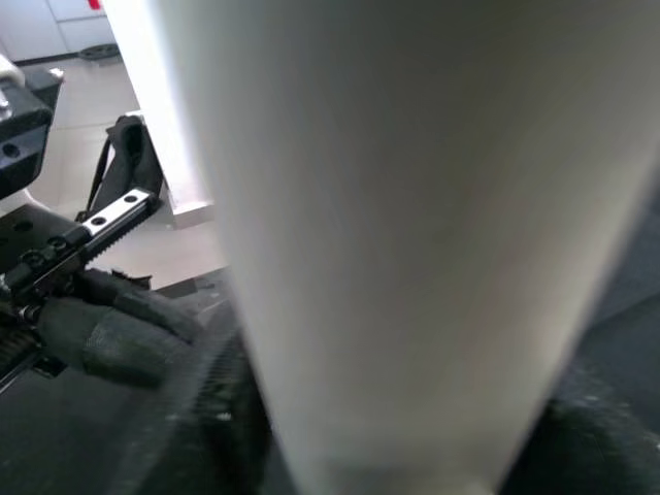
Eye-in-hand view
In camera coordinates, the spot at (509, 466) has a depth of 0.06 m.
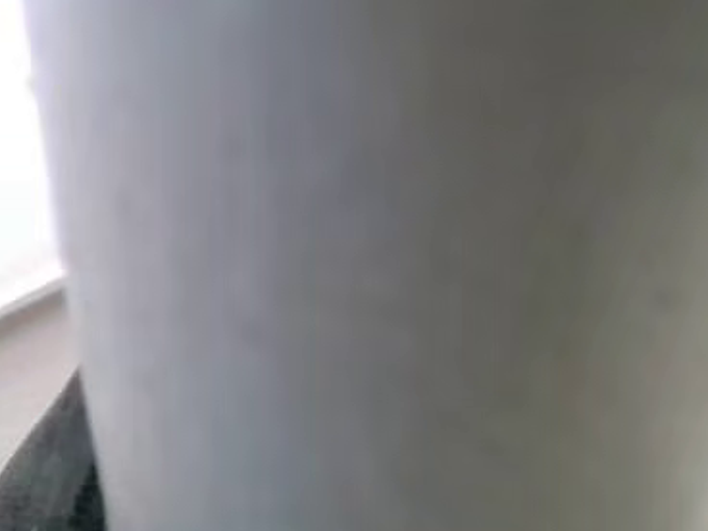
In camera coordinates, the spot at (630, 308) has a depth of 0.05 m.
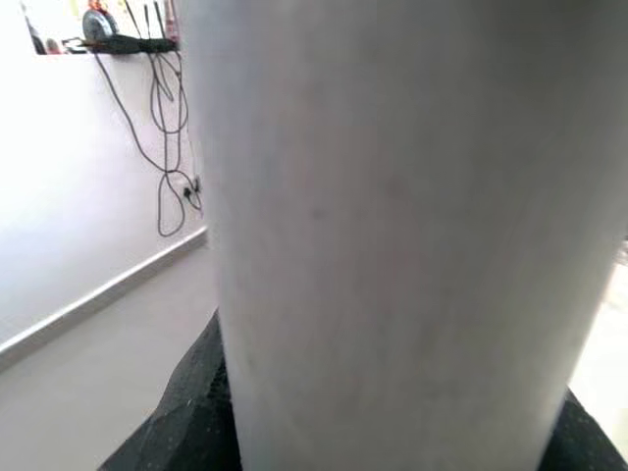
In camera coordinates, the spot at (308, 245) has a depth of 0.05 m.
